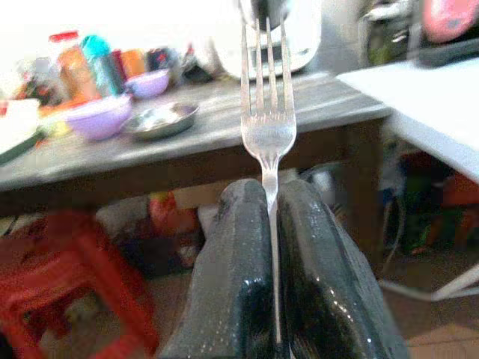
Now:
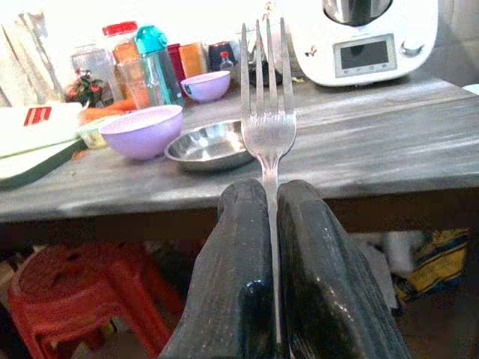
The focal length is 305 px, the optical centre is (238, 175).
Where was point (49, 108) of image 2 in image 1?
[5, 106]
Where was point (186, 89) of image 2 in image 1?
[130, 88]
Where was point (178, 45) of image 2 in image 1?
[119, 52]
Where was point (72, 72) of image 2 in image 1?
[18, 79]
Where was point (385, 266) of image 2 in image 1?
hidden
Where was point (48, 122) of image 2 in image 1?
[7, 117]
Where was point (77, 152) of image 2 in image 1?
[39, 141]
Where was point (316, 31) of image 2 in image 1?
[233, 38]
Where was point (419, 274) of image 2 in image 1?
hidden
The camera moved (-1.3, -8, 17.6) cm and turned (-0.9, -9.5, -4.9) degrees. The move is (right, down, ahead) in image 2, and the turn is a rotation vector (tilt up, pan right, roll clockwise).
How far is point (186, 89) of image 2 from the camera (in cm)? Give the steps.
Same point in image 1: (130, 88)
Lens distortion: small
Corrected for the turn = (130, 88) rotated by (0.9, 9.5, 4.9) degrees = (191, 80)
Shift in y = 80 - 89 = -9 px, too small to triangulate
Depth ≈ 80.0 cm
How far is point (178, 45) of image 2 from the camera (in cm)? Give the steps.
Same point in image 1: (119, 52)
Lens distortion: small
Corrected for the turn = (119, 52) rotated by (0.9, 9.5, 4.9) degrees = (184, 45)
Shift in x = 184 - 178 = 6 px, too small to triangulate
Depth ≈ 87.7 cm
